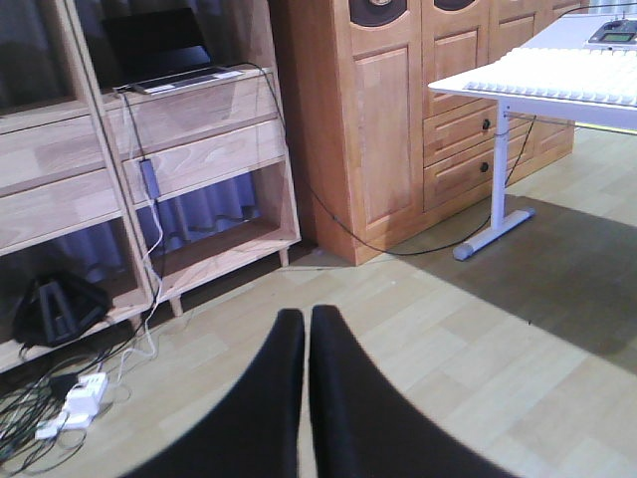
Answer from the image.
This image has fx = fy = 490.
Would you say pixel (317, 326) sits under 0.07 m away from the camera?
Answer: no
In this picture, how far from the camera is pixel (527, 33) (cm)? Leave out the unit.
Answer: 214.4
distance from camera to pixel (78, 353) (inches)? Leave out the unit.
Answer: 64.1
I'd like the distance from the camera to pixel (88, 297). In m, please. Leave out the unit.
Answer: 1.574
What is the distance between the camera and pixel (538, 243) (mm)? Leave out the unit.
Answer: 1907
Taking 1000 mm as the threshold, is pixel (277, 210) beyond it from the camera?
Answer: yes
